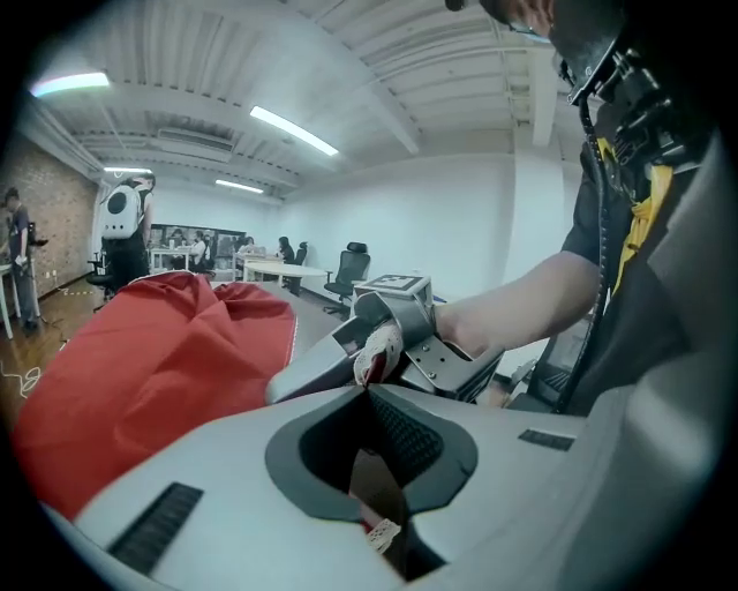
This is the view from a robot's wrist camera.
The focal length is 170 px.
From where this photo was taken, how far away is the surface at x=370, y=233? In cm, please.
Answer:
about 275.1 centimeters
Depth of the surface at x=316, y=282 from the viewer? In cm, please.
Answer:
about 381.9 centimeters
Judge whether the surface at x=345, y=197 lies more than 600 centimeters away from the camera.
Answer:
no
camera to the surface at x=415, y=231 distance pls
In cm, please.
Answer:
about 228.1 centimeters
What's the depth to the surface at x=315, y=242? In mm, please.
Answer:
about 3677 millimeters
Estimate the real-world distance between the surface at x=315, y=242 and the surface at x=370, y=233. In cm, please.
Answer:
about 153.6 centimeters
